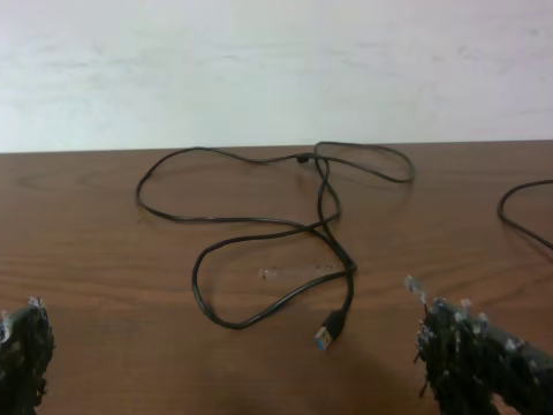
- What is the projected distance from the fingertips to the small USB plug at pixel (331,329) along the approach direction?
A: 152 millimeters B: 89 millimeters
- A
- The small USB plug at pixel (331,329), left or right of the fingertips, and how much?
A: right: 80 millimeters B: left: 80 millimeters
- A
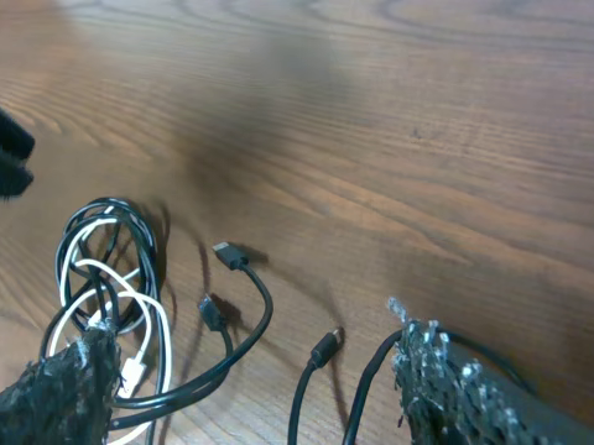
- What is the projected distance from the fingertips to the white plug at pixel (133,371) along the approach direction?
A: 304 millimeters B: 141 millimeters
- B
- The small plug at pixel (328,346), left or right of the fingertips, and how much?
A: left: 50 millimeters B: right: 50 millimeters
- B
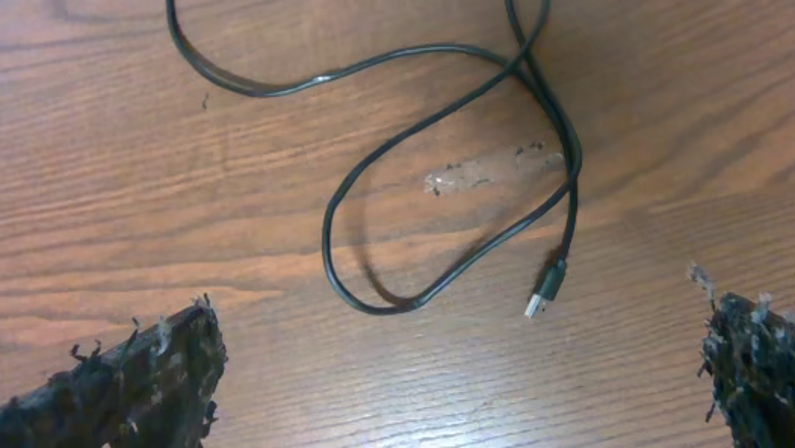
- What is the projected distance from the fingertips to the small plug along the approach direction?
A: 78 millimeters B: 275 millimeters C: 517 millimeters D: 146 millimeters
- D
- The small plug, left or right of the fingertips, and how much?
A: left: 55 millimeters B: right: 55 millimeters
- B
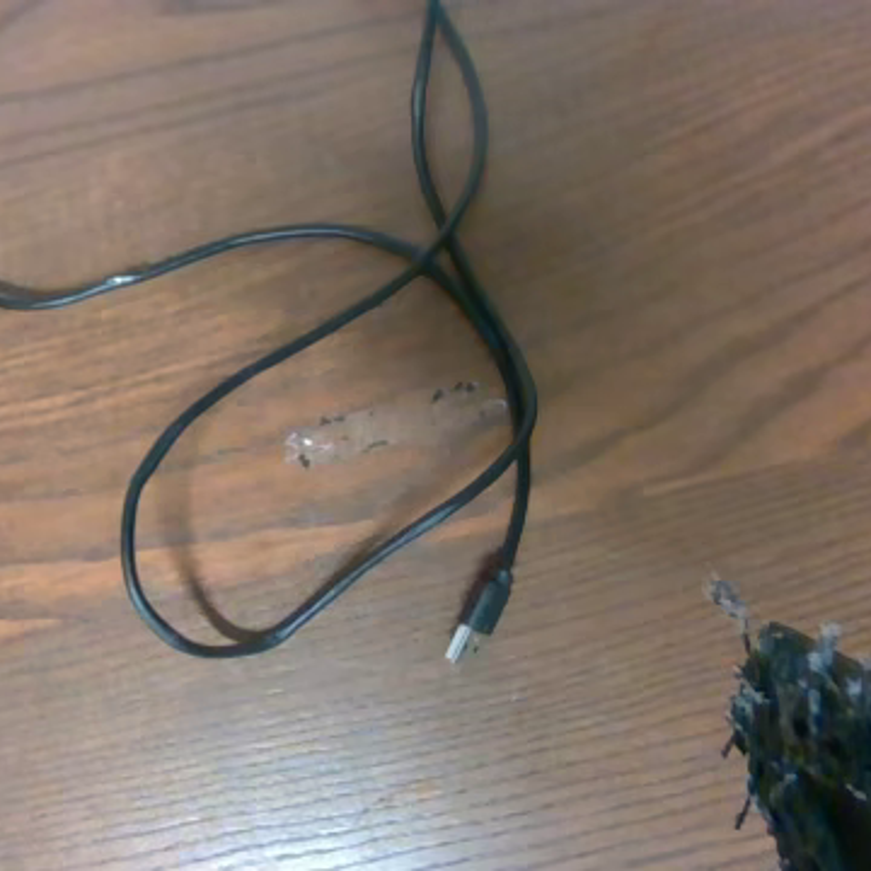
- What is the projected distance from the fingertips to the small USB plug along the approach direction?
A: 98 millimeters B: 145 millimeters C: 44 millimeters D: 66 millimeters
- B
- The small USB plug, left or right of the fingertips, and how much?
A: left: 53 millimeters B: right: 53 millimeters
- B
